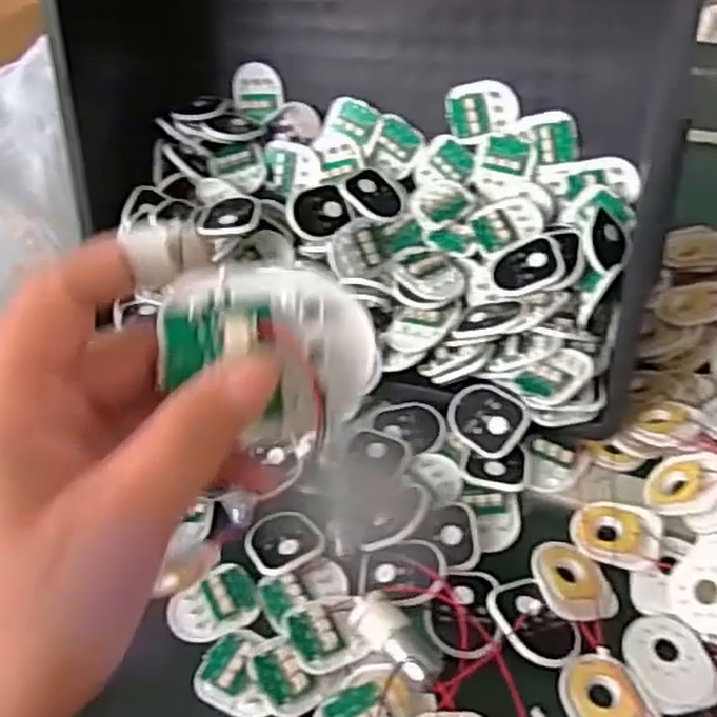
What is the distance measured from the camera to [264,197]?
2.332 feet

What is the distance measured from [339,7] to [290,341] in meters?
0.560

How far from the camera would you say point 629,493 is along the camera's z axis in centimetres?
57.7

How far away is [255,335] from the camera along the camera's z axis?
0.209 metres

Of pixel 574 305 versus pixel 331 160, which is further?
pixel 331 160

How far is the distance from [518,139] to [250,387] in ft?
1.737

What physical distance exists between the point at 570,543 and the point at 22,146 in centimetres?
57.6

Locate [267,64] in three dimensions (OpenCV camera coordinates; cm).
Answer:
(-8.3, -27.0, 72.6)

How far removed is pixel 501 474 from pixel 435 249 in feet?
0.664

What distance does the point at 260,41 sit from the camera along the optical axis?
2.357 feet

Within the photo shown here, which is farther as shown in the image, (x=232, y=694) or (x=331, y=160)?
(x=331, y=160)

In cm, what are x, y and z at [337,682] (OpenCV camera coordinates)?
(-1.3, 19.8, 49.4)

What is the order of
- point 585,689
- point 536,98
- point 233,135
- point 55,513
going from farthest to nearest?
point 233,135
point 536,98
point 585,689
point 55,513

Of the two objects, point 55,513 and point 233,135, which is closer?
point 55,513

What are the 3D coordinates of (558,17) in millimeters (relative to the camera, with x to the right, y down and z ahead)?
(155, -264, 613)

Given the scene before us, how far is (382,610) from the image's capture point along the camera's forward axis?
0.498m

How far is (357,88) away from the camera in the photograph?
0.714m

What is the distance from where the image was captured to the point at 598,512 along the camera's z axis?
56.9 centimetres

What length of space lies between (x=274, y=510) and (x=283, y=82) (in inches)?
15.37

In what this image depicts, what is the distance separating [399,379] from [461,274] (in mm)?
104

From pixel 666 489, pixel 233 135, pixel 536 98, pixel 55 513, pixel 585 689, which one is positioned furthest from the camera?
pixel 233 135

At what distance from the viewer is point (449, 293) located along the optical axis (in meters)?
0.651

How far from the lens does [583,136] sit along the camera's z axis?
66.4 cm
